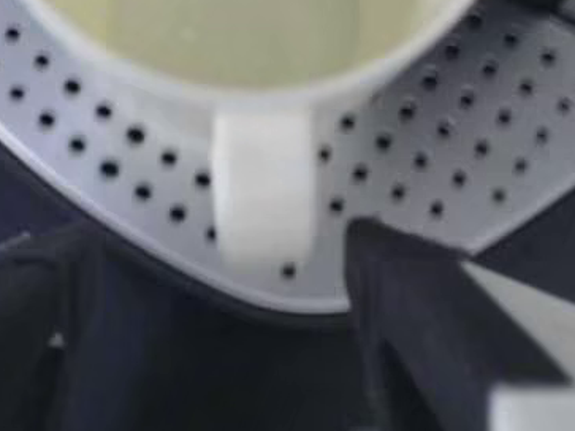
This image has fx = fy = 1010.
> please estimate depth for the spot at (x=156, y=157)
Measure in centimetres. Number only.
22.4
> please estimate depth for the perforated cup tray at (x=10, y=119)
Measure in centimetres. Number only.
22.2
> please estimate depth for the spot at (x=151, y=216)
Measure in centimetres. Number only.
22.2
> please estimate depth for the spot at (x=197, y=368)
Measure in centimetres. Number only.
25.2
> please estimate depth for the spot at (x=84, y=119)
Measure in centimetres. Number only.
22.4
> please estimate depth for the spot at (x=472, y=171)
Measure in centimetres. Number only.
22.8
